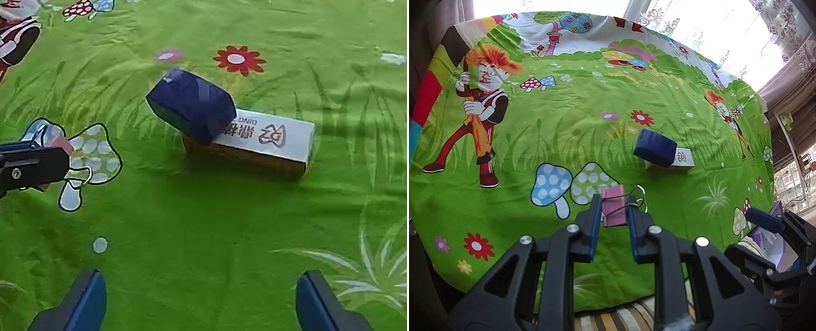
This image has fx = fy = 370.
<question>Could you check if pixel (85,210) is closer to the camera than 10cm?</question>
<answer>No</answer>
<question>Estimate how far from the lens the white rectangular cardboard box seen at (260,146) is.</question>
<answer>About 22.4cm</answer>
<question>What is the depth value of pixel (308,103)?</question>
<answer>About 25.5cm</answer>
